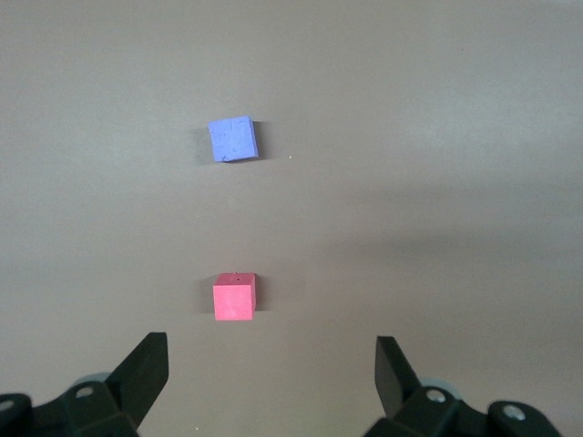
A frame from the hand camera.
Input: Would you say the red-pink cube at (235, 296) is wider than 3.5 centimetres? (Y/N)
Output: Y
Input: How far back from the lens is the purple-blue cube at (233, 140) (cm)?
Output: 51.6 centimetres
